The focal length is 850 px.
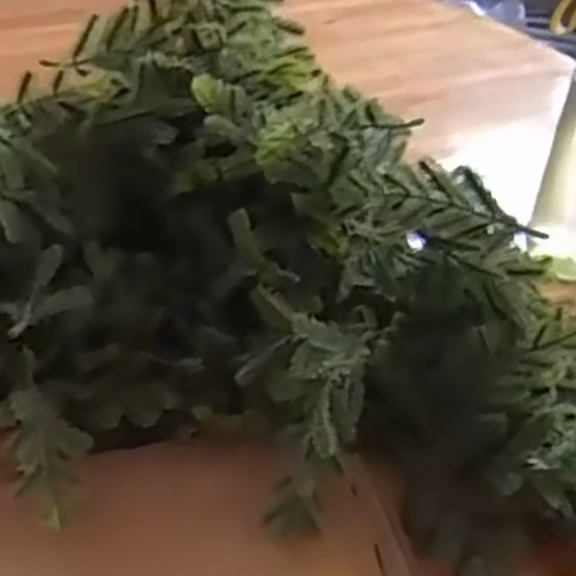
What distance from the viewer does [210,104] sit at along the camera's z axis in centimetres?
47.0

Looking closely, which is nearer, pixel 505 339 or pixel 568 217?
pixel 505 339

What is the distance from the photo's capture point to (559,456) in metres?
0.417

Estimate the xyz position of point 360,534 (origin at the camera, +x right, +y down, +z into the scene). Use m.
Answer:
(0.038, 0.131, 0.445)

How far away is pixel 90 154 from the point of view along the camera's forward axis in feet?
1.635

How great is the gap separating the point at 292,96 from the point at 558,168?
20.5cm

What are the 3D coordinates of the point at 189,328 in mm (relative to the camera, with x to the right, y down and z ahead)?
(-57, 24, 487)

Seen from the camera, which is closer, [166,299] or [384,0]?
[166,299]

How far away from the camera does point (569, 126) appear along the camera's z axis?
58.2 cm

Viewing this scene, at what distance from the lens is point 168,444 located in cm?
45.3

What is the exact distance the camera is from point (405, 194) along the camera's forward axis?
0.483 meters

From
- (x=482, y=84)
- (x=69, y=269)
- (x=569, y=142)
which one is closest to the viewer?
(x=69, y=269)

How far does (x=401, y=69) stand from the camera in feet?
2.789

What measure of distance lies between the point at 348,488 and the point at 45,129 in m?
0.269

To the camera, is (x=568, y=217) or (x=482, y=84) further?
(x=482, y=84)

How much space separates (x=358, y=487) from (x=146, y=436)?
12.0cm

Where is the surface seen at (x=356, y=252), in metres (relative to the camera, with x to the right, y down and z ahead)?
(0.043, -0.022, 0.530)

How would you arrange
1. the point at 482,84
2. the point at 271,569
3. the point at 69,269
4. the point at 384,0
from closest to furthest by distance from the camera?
the point at 271,569 < the point at 69,269 < the point at 482,84 < the point at 384,0

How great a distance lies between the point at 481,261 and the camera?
469 mm

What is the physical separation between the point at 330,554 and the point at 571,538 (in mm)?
124

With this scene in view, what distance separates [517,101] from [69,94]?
0.519 metres

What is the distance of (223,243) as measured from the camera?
48.8 centimetres

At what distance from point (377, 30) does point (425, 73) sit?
0.103 m
